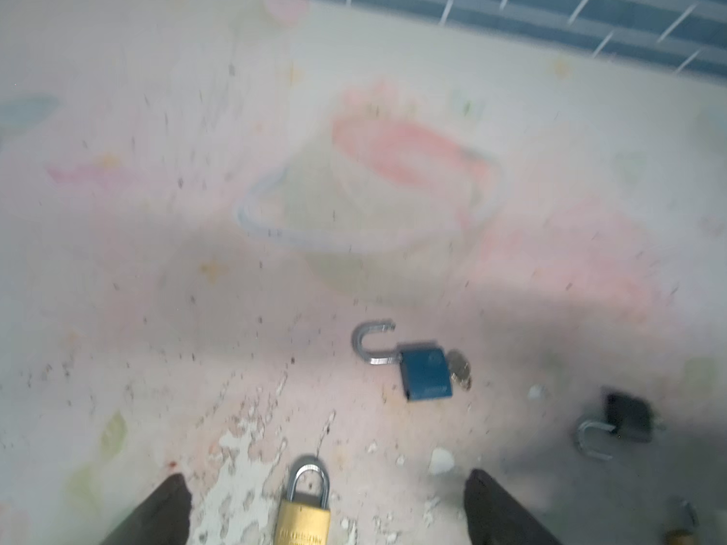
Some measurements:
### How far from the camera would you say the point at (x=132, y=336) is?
About 22.8 cm.

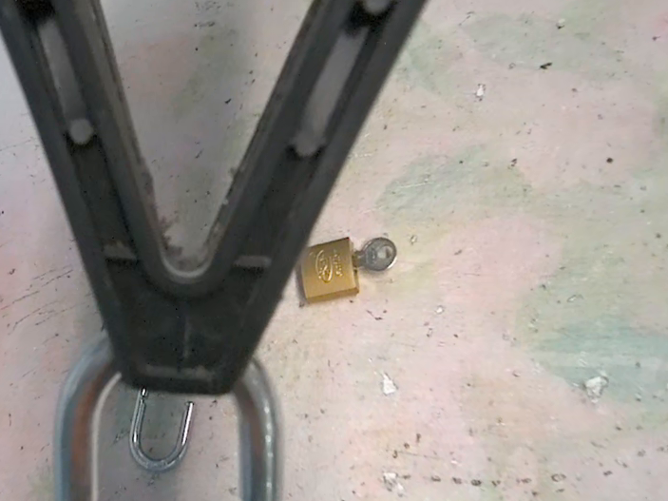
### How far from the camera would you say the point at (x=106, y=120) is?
About 6.9 cm.

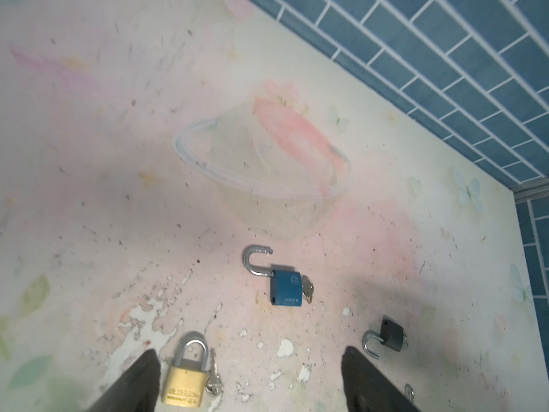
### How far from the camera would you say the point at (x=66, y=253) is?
About 18.1 cm.

